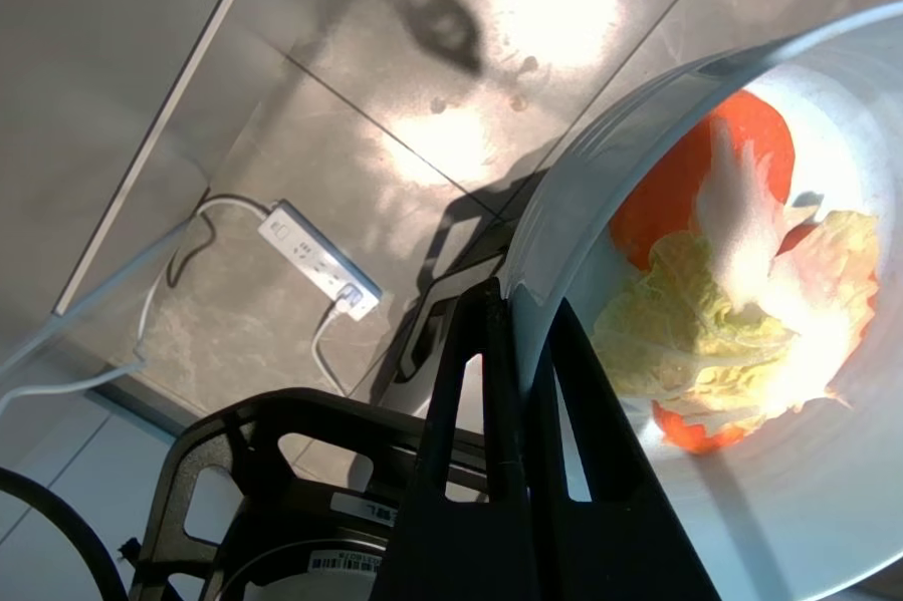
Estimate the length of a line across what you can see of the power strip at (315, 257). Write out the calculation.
Physical span ≈ 20.7 cm
Edge pixels: (270, 215), (370, 309)
Span in pixels = √((370 − 270)² + (309 − 215)²) = 137 px
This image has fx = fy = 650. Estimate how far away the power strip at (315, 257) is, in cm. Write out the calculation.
Depth = focal length × physical span ÷ span in pixels = 650 × 20.7 ÷ 137 = 98.2 cm
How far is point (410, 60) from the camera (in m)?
0.879
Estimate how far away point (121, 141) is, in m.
0.472
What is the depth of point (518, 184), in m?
0.950
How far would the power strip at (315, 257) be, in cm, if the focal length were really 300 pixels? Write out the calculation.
Depth = focal length × physical span ÷ span in pixels = 300 × 20.7 ÷ 137 = 45.3 cm
